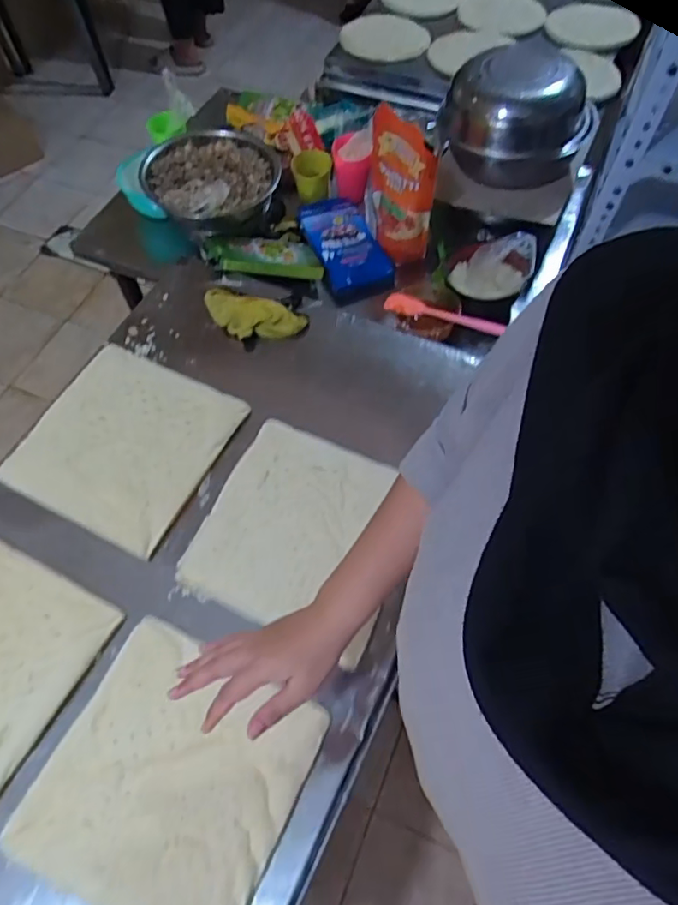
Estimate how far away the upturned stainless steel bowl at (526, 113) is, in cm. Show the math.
Endpoints: (437, 115), (596, 115)
Physical size ≈ 27.1 cm
Size in pixels = 596 - 437 = 159 px
Focal length ≈ 570 px
Depth = focal length × physical size / size in pixels = 570 × 27.1 / 159 = 97.2 cm
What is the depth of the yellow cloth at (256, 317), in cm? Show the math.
Endpoints: (204, 301), (308, 326)
Physical size ≈ 16.6 cm
Size in pixels = √((308 - 204)² + (326 - 301)²) = 107 px
Depth = focal length × physical size / size in pixels = 570 × 16.6 / 107 = 88.4 cm
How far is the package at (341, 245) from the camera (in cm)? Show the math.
Endpoints: (324, 200), (370, 296)
Physical size ≈ 20.0 cm
Size in pixels = √((370 - 324)² + (296 - 200)²) = 106 px
Depth = focal length × physical size / size in pixels = 570 × 20.0 / 106 = 107.5 cm
